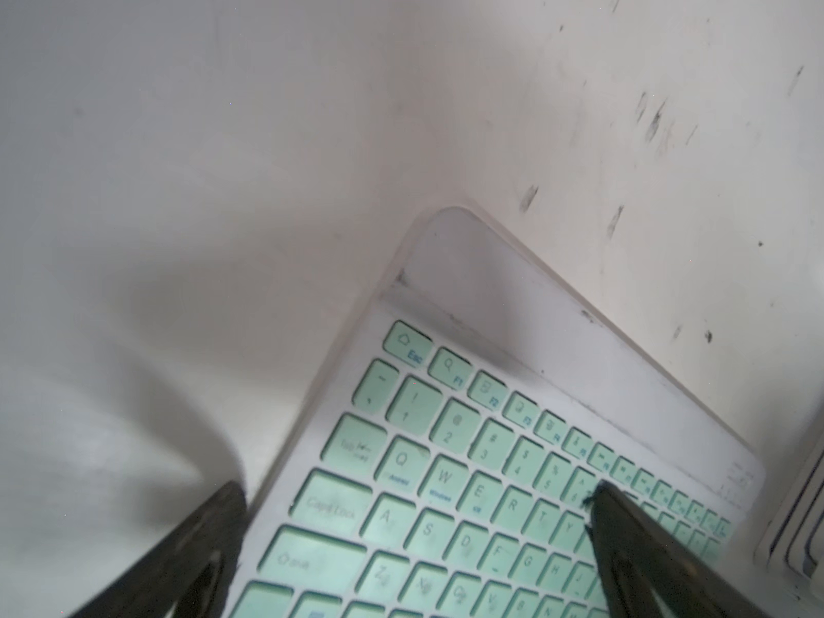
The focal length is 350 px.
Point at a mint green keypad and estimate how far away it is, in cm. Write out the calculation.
Position in the image: (459, 421)
Edges: (445, 448), (466, 406)
Size in the image = sqrt((466 - 445)**2 + (448 - 406)**2) = 47 px
Physical size ~ 1.5 cm
Depth = focal length * physical size / size in the image = 350 * 1.5 / 47 = 11.2 cm
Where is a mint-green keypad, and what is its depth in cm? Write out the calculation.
Position in the image: (407, 344)
Edges: (388, 333), (427, 356)
Size in the image = sqrt((427 - 388)**2 + (356 - 333)**2) = 45 px
Physical size ~ 1.4 cm
Depth = focal length * physical size / size in the image = 350 * 1.4 / 45 = 10.9 cm
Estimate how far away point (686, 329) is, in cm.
15.3
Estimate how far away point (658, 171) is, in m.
0.128
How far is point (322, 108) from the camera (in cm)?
8.3
